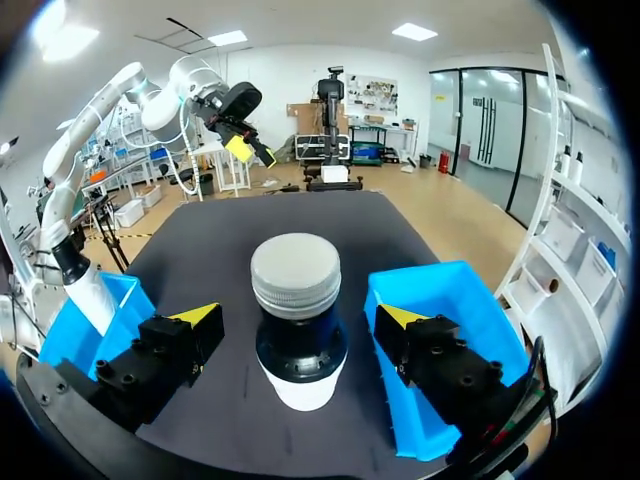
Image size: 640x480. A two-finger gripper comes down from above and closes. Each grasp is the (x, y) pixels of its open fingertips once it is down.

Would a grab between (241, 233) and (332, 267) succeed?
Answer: No

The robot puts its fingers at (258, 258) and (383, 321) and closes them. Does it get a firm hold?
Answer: Yes

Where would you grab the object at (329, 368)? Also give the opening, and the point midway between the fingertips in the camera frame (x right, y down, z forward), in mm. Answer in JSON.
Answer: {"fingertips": [[238, 316], [359, 306]], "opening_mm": 62, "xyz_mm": [-5, 40, 100]}

